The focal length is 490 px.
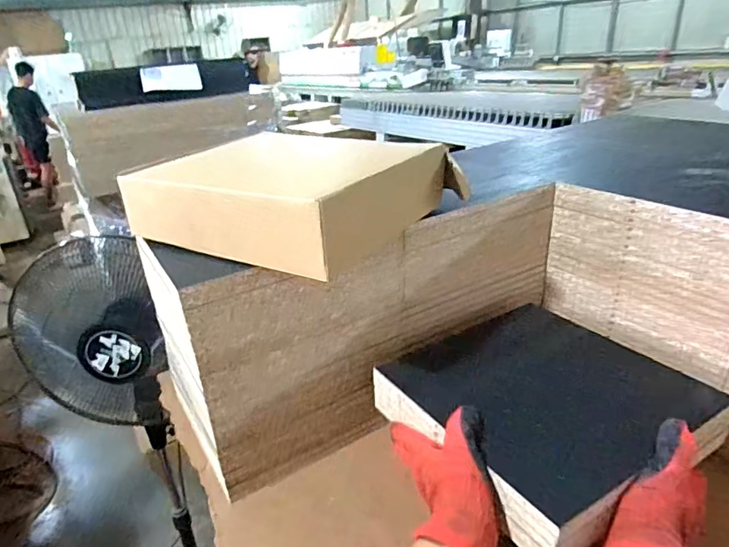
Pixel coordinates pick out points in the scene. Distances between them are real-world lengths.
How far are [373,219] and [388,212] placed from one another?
24mm

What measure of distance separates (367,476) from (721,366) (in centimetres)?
46.0

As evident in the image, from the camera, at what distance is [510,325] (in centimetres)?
68.5

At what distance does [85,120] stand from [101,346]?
43.61 inches

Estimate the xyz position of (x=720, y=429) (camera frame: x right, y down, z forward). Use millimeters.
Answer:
(375, 165, 539)

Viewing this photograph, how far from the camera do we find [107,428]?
2092 millimetres

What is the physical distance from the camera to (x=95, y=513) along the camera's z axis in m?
1.836

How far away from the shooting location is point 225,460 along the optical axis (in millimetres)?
579

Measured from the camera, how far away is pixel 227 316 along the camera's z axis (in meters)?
0.519

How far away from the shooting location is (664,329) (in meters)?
0.677

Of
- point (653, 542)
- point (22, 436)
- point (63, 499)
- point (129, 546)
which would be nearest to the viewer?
point (653, 542)

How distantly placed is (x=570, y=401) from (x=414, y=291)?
0.785 feet

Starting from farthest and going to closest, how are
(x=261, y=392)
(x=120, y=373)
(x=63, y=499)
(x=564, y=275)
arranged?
(x=63, y=499), (x=120, y=373), (x=564, y=275), (x=261, y=392)

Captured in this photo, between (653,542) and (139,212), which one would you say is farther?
(139,212)

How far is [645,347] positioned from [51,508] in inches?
84.34

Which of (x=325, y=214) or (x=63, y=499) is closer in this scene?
(x=325, y=214)

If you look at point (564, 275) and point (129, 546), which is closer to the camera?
point (564, 275)

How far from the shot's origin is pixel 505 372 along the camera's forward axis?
2.199ft

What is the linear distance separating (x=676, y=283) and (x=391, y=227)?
0.371m

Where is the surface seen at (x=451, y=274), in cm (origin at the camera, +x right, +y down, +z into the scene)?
(12.3, 0.2, 71.0)

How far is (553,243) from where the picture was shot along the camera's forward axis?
0.790 m

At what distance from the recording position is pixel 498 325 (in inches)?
27.13

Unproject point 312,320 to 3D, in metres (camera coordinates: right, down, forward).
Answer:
(-0.063, 0.057, 0.588)
